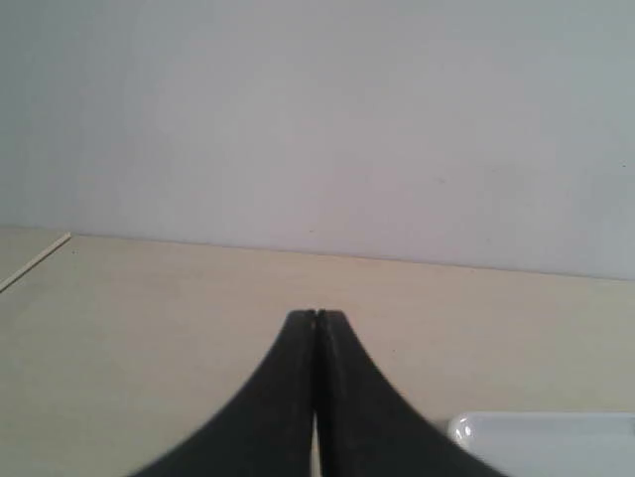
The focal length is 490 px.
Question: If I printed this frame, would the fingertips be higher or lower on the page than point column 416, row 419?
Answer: The fingertips are higher in the frame.

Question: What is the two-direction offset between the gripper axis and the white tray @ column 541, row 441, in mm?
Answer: Go 188 mm to the right and 251 mm down.

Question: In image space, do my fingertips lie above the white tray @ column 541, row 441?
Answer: Yes.

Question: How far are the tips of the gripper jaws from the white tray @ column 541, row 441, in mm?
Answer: Around 384 mm to the white tray @ column 541, row 441.

